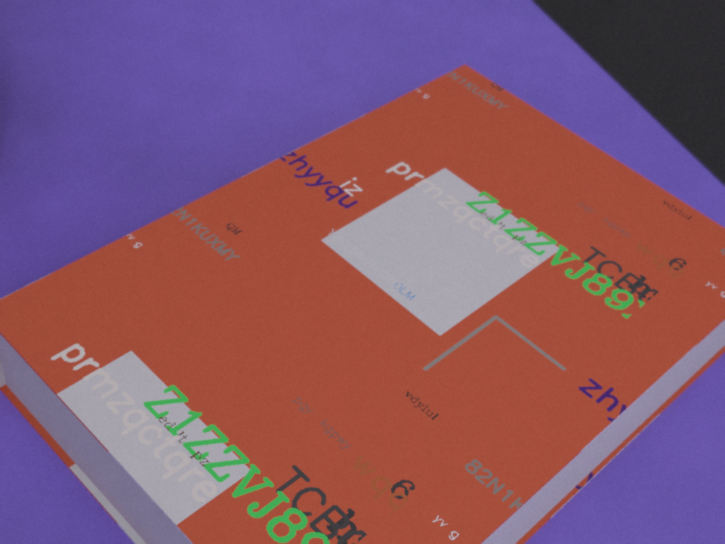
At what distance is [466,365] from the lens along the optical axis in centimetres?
27.4

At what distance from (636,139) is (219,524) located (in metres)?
0.260

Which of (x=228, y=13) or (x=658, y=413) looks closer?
(x=658, y=413)

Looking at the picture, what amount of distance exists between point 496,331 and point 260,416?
0.240ft

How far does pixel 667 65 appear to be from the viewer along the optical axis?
5.513 ft

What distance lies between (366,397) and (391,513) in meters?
0.035

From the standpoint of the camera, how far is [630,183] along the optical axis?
338mm

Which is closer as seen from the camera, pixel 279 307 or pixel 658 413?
pixel 279 307

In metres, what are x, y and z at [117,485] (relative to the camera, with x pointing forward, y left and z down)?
(0.257, 0.063, 0.055)

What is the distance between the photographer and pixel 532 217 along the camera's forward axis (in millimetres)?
321

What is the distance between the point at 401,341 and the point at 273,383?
0.039 metres

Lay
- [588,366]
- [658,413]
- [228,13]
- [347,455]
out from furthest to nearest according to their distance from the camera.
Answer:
[228,13] > [658,413] > [588,366] > [347,455]

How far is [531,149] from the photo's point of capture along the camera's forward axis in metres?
0.346

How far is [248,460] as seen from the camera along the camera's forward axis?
0.245m

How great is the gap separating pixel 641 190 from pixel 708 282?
4.3cm

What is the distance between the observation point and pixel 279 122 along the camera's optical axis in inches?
15.60

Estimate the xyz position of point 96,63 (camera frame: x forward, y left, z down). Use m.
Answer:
(0.411, 0.109, -0.085)

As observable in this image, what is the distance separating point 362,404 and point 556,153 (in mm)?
131

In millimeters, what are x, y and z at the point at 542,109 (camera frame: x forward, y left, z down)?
(422, -76, -68)

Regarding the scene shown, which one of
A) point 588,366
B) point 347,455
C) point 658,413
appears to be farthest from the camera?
point 658,413

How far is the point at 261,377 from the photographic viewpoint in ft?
0.865

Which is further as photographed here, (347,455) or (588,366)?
(588,366)

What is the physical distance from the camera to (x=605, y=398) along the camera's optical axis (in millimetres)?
271
